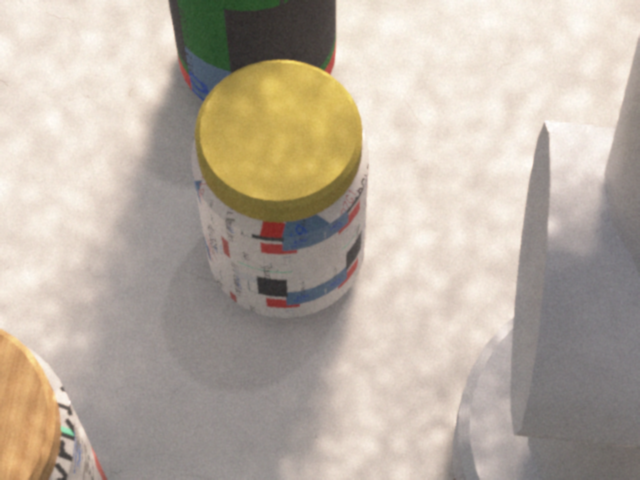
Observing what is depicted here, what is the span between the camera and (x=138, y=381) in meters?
0.601

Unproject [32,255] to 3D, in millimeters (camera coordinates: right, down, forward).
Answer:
(-117, 6, 624)

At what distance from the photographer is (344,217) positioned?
544 mm

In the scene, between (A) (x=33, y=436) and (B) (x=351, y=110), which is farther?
(B) (x=351, y=110)

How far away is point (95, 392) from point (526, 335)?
22.5 centimetres

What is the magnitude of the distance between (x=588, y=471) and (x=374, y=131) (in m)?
0.199

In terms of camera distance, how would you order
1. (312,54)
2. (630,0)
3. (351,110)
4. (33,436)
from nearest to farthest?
(33,436) < (351,110) < (312,54) < (630,0)

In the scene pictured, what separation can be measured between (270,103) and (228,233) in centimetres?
4.9

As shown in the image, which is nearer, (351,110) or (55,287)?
(351,110)

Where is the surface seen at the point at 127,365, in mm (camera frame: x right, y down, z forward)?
(-76, 49, 604)

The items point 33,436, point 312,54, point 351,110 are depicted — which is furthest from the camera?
point 312,54

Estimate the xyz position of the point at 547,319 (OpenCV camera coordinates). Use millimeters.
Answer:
(59, 20, 396)

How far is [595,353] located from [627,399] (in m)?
0.017

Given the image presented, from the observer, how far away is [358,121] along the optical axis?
1.750 feet

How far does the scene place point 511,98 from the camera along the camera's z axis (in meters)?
0.653

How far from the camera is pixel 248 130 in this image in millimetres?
531

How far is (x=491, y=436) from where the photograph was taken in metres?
0.554

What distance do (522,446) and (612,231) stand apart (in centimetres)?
17.3

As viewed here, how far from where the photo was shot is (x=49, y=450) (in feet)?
1.516

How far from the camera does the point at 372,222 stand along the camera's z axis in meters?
0.629

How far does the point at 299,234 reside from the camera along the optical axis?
0.537 metres

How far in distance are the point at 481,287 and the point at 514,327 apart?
0.142 meters

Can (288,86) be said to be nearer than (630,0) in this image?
Yes
